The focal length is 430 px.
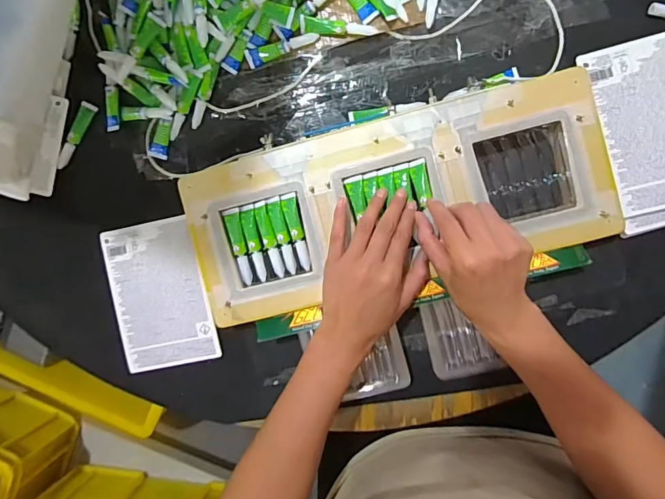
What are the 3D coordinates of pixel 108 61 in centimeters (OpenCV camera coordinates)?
(-25.2, -21.3, 46.7)

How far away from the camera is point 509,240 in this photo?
0.361m

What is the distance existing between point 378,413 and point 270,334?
161mm

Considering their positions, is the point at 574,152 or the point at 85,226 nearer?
the point at 574,152

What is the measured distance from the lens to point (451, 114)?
1.355 feet

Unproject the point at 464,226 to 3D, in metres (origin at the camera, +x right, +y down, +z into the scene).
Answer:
(0.116, -0.022, 0.371)

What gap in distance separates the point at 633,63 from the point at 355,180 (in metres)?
0.303

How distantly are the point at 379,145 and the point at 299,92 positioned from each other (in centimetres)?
11.6

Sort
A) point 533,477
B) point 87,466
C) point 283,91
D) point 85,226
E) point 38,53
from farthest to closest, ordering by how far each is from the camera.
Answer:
point 87,466 > point 85,226 > point 283,91 > point 533,477 > point 38,53

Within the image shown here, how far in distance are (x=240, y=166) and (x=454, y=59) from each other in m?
0.255

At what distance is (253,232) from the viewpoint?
0.454 metres

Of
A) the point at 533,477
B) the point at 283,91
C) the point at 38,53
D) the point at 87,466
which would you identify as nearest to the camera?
the point at 38,53

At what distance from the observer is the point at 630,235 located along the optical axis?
428 millimetres

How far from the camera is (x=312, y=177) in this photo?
1.428 feet

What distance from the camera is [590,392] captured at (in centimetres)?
36.6

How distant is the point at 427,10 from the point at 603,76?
7.51 inches

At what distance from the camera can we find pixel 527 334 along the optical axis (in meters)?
0.382

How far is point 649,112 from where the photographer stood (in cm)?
40.6

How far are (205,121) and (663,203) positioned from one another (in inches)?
19.07

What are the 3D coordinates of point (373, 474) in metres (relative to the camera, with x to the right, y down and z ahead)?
(0.042, 0.226, 0.457)

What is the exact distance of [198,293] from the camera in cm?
50.3

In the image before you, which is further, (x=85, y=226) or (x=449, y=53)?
(x=85, y=226)

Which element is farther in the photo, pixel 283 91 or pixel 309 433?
pixel 283 91
